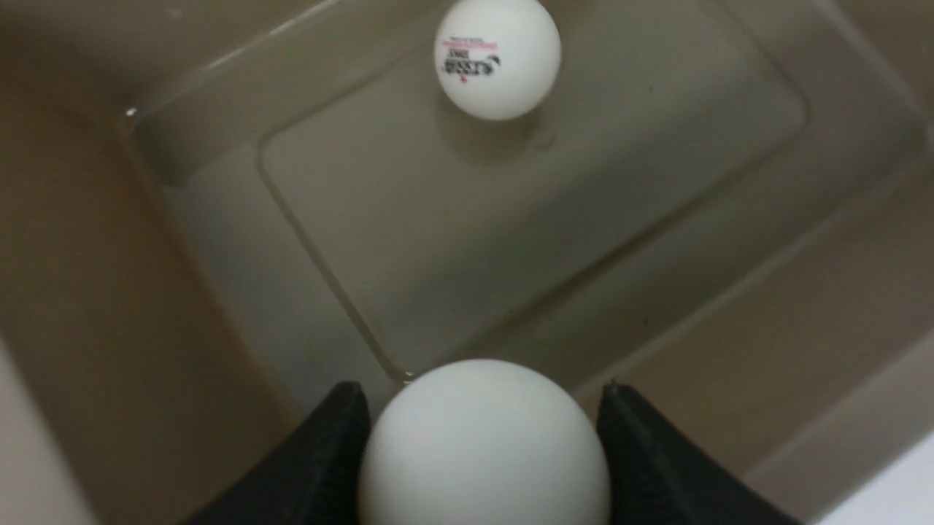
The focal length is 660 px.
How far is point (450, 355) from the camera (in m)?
0.213
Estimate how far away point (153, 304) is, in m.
0.176
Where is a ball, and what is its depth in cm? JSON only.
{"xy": [484, 454], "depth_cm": 9.5}
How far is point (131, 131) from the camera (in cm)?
22.7
